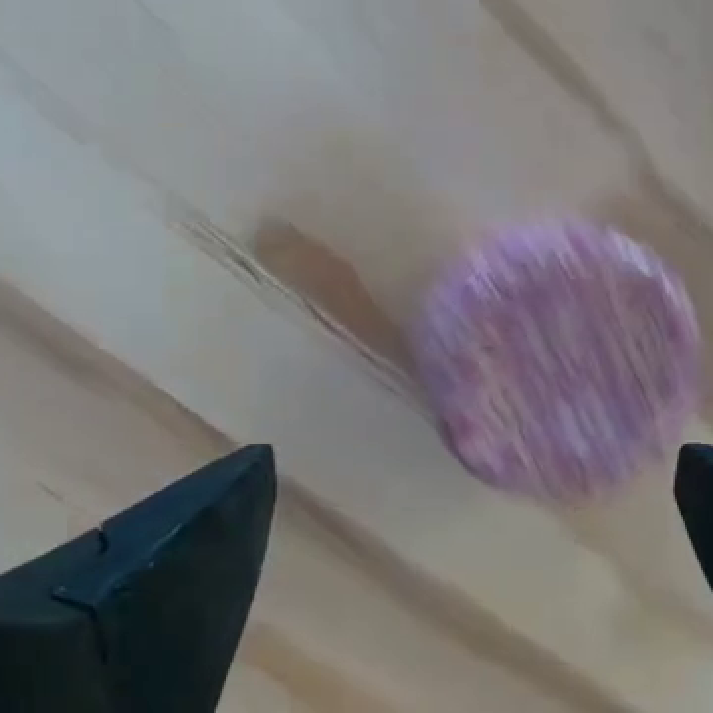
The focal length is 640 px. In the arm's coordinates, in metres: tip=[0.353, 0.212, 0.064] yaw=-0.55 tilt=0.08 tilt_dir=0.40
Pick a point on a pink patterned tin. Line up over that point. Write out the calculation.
Pink patterned tin: at (561, 383)
Where the gripper would land: (471, 404)
Gap right in the image ≈ 0.020 m
Gap up in the image ≈ 0.004 m
Image right, in the arm's axes = (cos(yaw), sin(yaw)) = (cos(-0.55), sin(-0.55)) = (0.853, -0.523)
Image up, in the arm's axes = (-sin(yaw), cos(yaw)) = (0.523, 0.853)
Move = gap right · image right + gap up · image up = 0.020 · (0.853, -0.523) + 0.004 · (0.523, 0.853) = (0.019, -0.007) m
Target = tip + move = (0.353, 0.212) + (0.019, -0.007) = (0.372, 0.205) m
Distance to move = √(0.019² + (-0.007)²) = 0.02025 m
Lined up to begin with (within 0.02 m)? 0.02025 ≥ 0.02, so no
